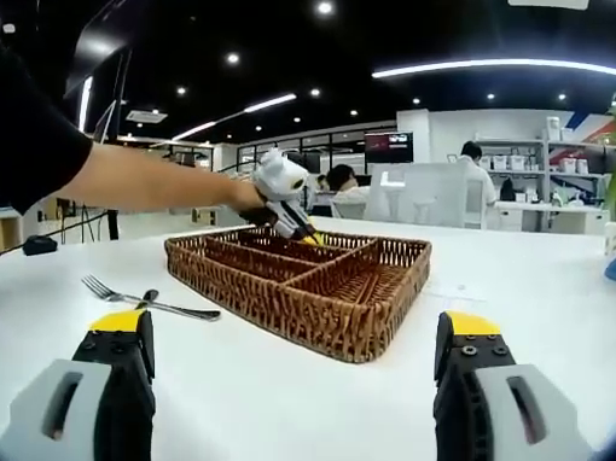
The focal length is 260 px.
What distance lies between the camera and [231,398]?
0.15m

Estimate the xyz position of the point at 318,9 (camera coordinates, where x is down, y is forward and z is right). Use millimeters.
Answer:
(-2375, 1984, 163)

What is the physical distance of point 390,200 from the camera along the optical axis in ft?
3.53

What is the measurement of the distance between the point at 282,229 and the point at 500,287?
38.2cm

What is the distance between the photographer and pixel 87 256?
39.4 cm

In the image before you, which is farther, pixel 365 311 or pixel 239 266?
pixel 239 266

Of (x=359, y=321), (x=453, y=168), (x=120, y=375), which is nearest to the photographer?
(x=120, y=375)

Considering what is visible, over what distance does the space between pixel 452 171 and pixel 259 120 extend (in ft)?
16.42

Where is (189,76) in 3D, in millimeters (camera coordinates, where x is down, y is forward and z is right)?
(-2493, 3284, -1939)

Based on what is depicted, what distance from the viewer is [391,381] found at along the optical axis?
168mm

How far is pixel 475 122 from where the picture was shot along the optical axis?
369.6 centimetres

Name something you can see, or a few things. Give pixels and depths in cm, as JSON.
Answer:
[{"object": "tray", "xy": [296, 298], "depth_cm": 21.1}, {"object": "fork", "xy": [150, 301], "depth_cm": 26.9}]

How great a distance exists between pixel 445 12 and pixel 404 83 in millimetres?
1926

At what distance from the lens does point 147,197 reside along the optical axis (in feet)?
1.05

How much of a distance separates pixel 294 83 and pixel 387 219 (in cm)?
369.9

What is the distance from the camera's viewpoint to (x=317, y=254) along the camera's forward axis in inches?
15.75

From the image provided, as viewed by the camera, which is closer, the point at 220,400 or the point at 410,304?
the point at 220,400

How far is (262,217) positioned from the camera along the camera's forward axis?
1.471 ft
